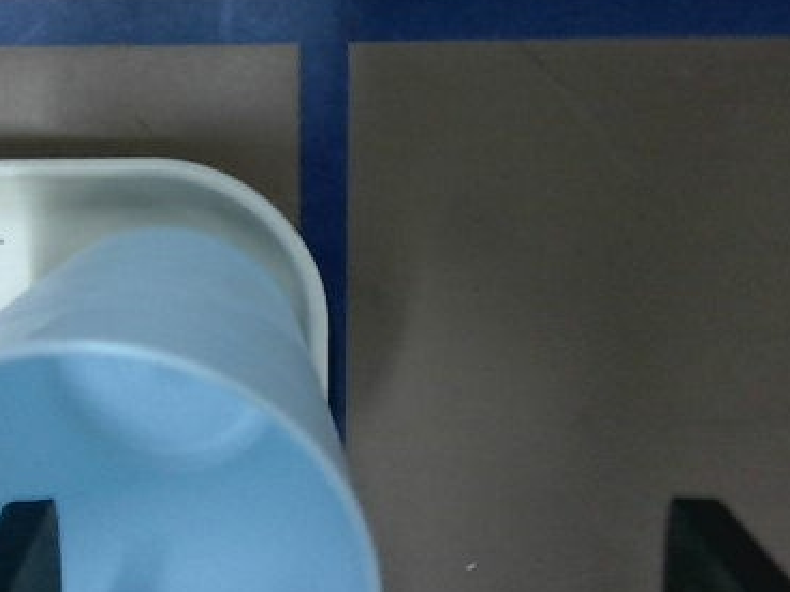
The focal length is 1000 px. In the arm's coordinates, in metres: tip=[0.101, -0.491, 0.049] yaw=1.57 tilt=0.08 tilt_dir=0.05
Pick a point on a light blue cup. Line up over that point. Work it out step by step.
Light blue cup: at (144, 393)
Where the gripper would land: (372, 519)
Offset right in the picture ≈ -0.044 m
Offset up in the picture ≈ -0.001 m
Picture right, in the arm's axes = (cos(yaw), sin(yaw)) = (cos(1.57), sin(1.57)) = (0.001, 1.000)
Picture up, in the arm's axes = (-sin(yaw), cos(yaw)) = (-1.000, 0.001)
Move = offset right * picture right + offset up * picture up = -0.044 * (0.001, 1.000) + (-0.001) * (-1.000, 0.001) = (0.001, -0.044) m
Target = tip + move = (0.101, -0.491) + (0.001, -0.044) = (0.102, -0.535) m
Length of the move = sqrt(0.001^2 + (-0.044)^2) = 0.044 m
Lined up before moving (within 0.02 m)? 0.044 >= 0.02, so no
